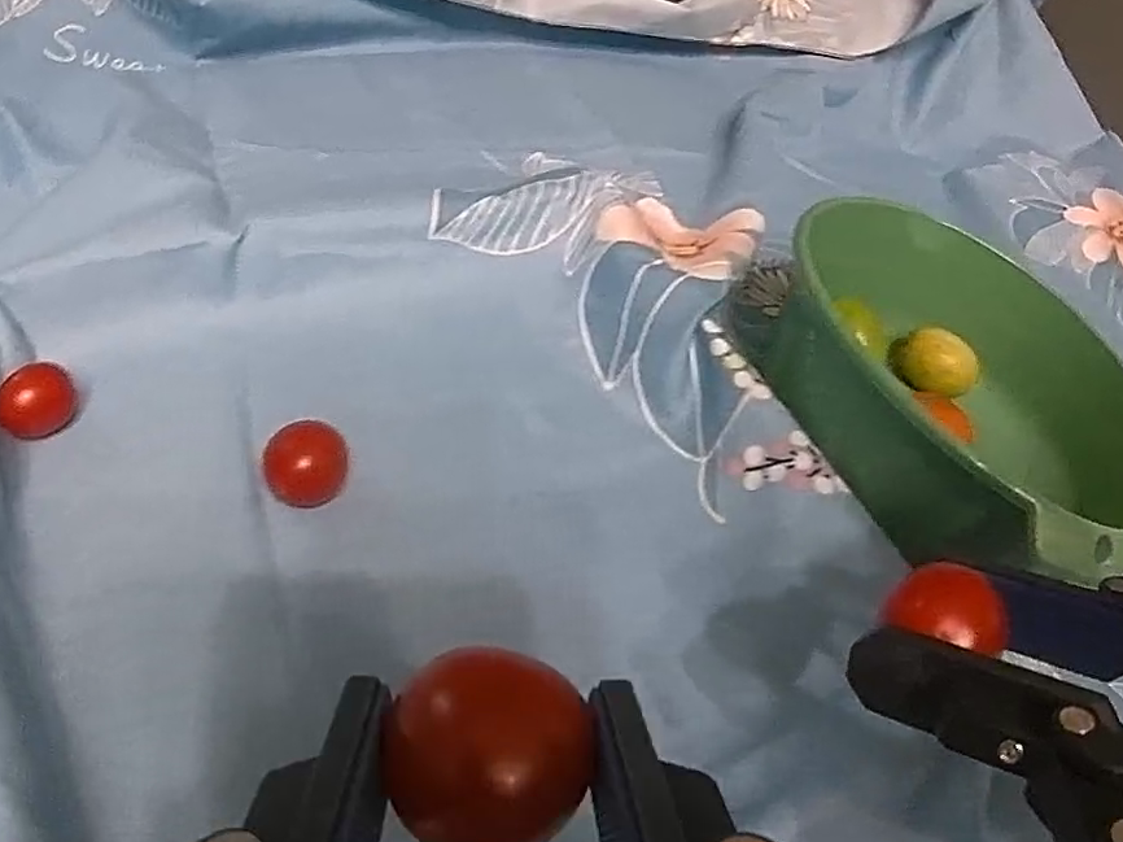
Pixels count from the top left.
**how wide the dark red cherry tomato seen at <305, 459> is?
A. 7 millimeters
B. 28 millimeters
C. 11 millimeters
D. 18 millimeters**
B. 28 millimeters

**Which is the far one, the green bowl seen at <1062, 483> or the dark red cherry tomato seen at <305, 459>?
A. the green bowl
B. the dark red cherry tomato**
A. the green bowl

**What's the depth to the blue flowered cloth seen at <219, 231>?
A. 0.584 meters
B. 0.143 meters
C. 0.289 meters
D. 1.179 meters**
C. 0.289 meters

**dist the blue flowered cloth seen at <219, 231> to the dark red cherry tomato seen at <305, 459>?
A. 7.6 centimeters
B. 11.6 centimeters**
B. 11.6 centimeters

